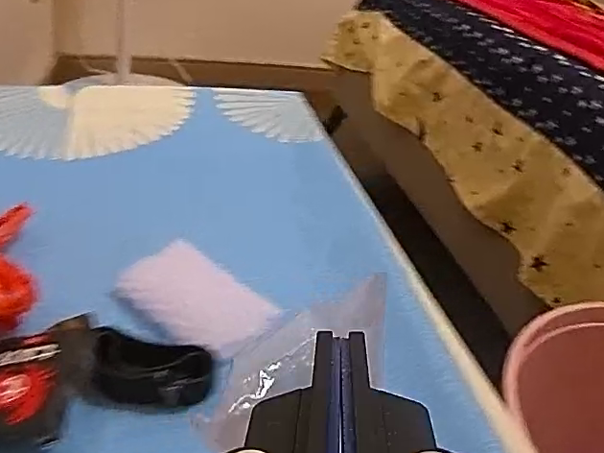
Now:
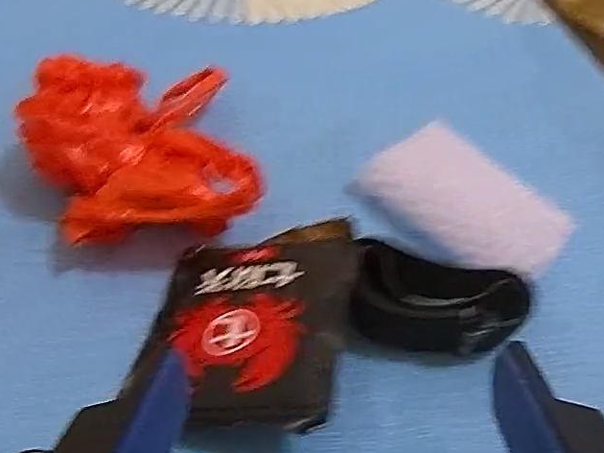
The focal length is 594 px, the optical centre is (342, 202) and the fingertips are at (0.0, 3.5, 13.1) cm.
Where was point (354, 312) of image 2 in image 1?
[96, 377]
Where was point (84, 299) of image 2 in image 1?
out of view
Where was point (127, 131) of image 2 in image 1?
out of view
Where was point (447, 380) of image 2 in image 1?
[158, 422]
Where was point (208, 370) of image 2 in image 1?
out of view
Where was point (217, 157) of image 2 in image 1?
[10, 274]
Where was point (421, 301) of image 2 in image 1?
[130, 368]
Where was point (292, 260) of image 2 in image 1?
[55, 342]
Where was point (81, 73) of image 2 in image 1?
out of view
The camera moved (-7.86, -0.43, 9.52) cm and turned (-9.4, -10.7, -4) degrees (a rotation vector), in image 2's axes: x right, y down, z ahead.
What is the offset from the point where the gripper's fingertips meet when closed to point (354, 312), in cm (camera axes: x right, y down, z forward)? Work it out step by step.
Same point in image 1: (96, 377)
Lens distortion: too large to triangulate
Depth by eye ≈ 20.1 cm
Right of the camera = (x - centre x) · depth / focal length = (354 - 342) · 20.1 / 594 = 0.4 cm
Down from the camera = (y - centre y) · depth / focal length = (312 - 202) · 20.1 / 594 = 3.7 cm
Offset = (right, down, depth) - fingertips = (0.4, 3.7, 20.1) - (0.0, 3.5, 13.1) = (0.4, 0.2, 7.0) cm
Between the fingers? no
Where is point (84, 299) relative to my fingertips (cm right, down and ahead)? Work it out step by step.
Same point in image 1: out of view, so can't triangulate
Depth by eye ≈ 19.9 cm
Right of the camera ≈ -9.4 cm
Down from the camera ≈ 3.5 cm
Offset = (right, down, depth) - fingertips = (-9.4, 3.5, 19.9) - (0.0, 3.5, 13.1) = (-9.4, 0.0, 6.8) cm
Between the fingers? no
